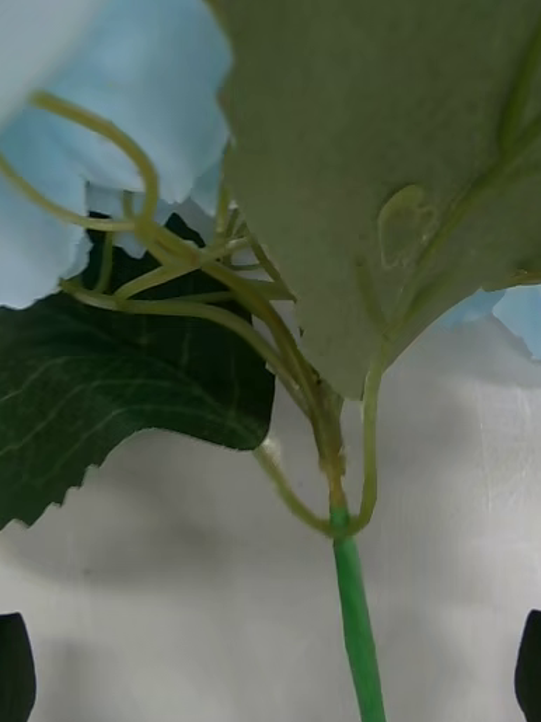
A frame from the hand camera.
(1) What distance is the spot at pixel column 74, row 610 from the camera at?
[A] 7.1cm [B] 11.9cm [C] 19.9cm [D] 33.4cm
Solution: B
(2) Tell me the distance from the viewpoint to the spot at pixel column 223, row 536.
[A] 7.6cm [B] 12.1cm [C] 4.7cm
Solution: B
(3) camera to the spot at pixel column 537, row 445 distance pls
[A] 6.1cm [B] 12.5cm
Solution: B
